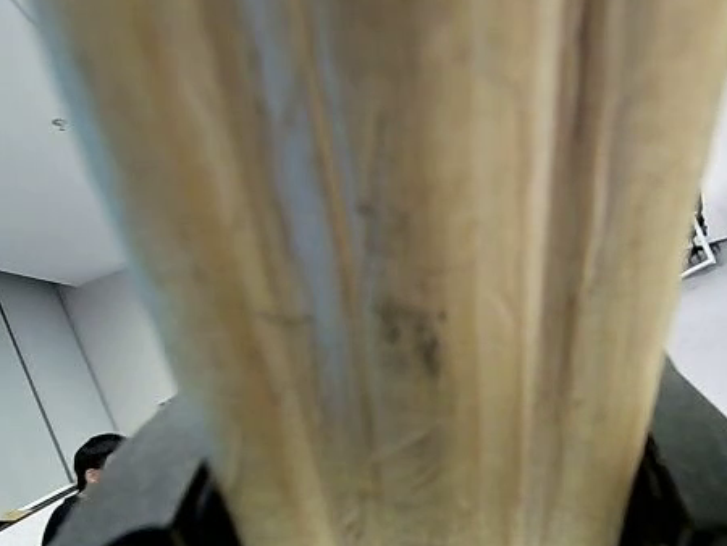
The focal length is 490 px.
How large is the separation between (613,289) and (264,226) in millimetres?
36

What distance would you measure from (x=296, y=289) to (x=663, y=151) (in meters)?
0.039

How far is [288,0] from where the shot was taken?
0.043 meters

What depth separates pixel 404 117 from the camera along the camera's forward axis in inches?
1.74

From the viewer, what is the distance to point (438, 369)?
0.053 m

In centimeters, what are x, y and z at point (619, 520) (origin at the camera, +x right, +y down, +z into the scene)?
(3.2, 3.1, 5.7)

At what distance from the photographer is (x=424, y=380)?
2.10 inches

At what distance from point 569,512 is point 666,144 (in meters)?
0.044

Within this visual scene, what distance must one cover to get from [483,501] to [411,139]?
0.043 meters

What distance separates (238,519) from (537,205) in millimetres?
52

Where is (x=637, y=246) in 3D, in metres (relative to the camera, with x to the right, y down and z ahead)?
(0.028, -0.003, 0.047)

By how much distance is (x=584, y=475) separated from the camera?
5.5cm

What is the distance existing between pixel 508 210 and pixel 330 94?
2.0 cm

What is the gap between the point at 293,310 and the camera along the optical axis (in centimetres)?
5.3

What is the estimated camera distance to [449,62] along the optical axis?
0.042 metres

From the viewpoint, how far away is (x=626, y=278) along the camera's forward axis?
0.158ft

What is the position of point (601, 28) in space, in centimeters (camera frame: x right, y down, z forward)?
(2.1, -2.1, 4.1)

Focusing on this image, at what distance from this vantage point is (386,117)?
0.146 ft
